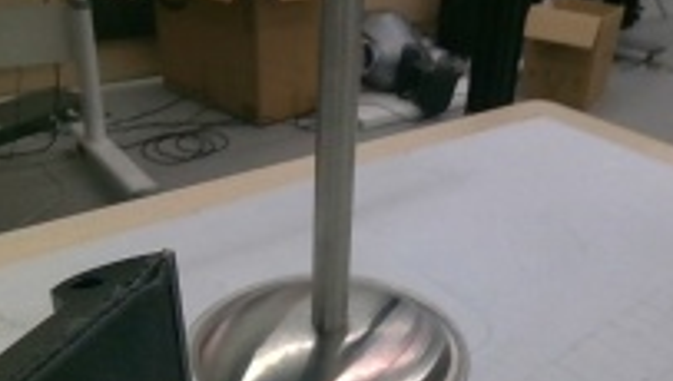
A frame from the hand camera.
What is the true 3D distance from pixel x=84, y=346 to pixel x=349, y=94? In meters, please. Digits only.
0.256
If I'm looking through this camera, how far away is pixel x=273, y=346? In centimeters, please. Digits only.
38.1
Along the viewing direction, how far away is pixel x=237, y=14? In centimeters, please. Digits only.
234.9
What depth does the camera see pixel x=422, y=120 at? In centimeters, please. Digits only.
251.0
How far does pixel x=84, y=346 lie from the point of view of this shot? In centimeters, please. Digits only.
7.2
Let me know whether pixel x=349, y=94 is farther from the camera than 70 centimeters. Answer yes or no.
No
